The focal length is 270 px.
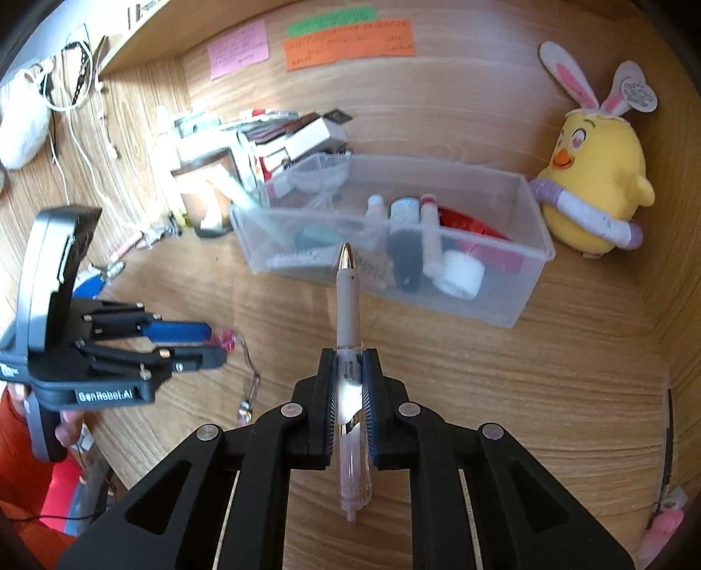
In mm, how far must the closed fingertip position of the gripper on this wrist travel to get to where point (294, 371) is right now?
67

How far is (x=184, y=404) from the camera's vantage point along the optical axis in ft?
0.538

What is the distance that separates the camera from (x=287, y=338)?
0.205 m

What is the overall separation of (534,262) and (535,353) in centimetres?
7.2

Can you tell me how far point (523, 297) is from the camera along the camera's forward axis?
0.158m

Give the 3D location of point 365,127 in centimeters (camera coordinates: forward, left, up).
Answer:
(36.7, -3.0, 25.4)

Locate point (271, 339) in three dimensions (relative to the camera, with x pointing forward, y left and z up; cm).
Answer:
(20.5, 5.9, -3.8)

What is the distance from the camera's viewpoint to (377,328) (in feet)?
0.661

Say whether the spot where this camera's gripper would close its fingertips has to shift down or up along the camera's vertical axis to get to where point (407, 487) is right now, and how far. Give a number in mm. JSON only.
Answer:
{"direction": "down", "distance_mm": 69}

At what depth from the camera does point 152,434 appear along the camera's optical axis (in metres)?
0.143

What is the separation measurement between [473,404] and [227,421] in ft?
0.524

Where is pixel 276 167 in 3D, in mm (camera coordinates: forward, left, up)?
(376, 106, 190)

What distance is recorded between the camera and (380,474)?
123 millimetres

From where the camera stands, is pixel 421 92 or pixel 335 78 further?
pixel 335 78

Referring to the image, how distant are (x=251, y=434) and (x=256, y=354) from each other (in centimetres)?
13.7

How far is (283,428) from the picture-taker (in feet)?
0.224

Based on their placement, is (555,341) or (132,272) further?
(132,272)

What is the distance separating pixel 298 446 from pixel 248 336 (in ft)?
0.517

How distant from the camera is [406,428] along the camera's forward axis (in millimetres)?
71

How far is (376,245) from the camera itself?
185mm

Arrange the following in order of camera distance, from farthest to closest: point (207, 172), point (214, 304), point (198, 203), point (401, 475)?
point (198, 203) > point (207, 172) > point (214, 304) > point (401, 475)

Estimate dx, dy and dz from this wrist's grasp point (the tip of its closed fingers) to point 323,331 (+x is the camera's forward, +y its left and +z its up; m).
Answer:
(0.076, 0.018, 0.006)

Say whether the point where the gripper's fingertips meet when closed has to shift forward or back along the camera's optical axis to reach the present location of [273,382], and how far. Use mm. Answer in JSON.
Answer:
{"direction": "forward", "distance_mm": 46}

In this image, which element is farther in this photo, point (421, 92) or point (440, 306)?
point (421, 92)

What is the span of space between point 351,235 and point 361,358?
0.100 meters

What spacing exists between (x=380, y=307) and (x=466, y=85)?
0.330 m

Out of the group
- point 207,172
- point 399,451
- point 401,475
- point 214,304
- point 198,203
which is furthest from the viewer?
point 198,203
